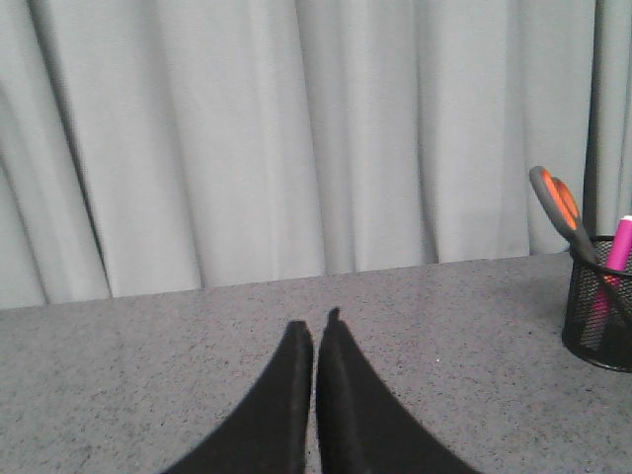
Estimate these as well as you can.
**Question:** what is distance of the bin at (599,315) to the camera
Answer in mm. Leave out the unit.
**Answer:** 432

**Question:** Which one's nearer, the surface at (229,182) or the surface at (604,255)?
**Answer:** surface at (604,255)

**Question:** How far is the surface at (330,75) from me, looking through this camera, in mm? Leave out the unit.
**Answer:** 573

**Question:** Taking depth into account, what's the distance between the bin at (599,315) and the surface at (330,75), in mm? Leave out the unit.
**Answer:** 371

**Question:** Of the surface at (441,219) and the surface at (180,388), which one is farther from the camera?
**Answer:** surface at (441,219)

